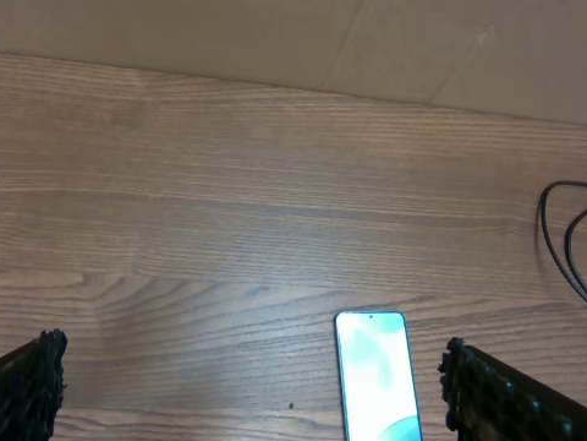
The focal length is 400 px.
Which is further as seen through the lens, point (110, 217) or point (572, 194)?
point (572, 194)

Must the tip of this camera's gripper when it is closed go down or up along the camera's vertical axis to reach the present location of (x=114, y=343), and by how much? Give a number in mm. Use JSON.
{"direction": "down", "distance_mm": 83}

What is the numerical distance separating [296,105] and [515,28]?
24.7cm

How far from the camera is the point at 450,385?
10.1cm

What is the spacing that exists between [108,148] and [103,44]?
12.2 centimetres

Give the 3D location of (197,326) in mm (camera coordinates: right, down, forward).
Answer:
(-96, 105, 387)

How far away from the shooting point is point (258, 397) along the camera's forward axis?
0.378m

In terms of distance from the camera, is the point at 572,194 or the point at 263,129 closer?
the point at 263,129

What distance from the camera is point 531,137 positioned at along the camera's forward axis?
0.568 metres

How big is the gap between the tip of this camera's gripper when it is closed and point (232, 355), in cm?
31.1

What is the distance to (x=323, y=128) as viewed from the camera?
500 mm

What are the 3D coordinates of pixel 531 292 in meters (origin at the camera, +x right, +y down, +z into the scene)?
(0.276, 0.084, 0.485)

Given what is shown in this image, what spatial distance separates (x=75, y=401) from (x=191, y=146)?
0.929ft

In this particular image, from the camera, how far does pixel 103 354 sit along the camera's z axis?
0.358 m

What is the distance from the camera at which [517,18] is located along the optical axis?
1.401ft

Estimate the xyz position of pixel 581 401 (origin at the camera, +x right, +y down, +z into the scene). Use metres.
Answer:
(0.310, 0.195, 0.453)

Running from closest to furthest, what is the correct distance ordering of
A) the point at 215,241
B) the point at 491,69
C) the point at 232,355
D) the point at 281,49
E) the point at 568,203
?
the point at 232,355 → the point at 215,241 → the point at 281,49 → the point at 491,69 → the point at 568,203

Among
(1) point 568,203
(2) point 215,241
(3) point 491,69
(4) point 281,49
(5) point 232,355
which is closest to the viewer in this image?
(5) point 232,355

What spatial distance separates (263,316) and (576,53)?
458 millimetres

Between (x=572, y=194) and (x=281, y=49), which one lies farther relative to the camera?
(x=572, y=194)

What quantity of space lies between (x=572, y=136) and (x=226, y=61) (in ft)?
1.600

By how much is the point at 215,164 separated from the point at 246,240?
9.6cm

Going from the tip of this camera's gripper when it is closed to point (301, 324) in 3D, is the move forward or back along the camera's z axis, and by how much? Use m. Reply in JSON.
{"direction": "forward", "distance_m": 0.317}

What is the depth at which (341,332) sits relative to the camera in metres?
0.411

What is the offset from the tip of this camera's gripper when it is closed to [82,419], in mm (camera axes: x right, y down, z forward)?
(-179, 144, 242)

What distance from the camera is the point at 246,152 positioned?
0.465 metres

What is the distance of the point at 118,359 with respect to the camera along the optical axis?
360mm
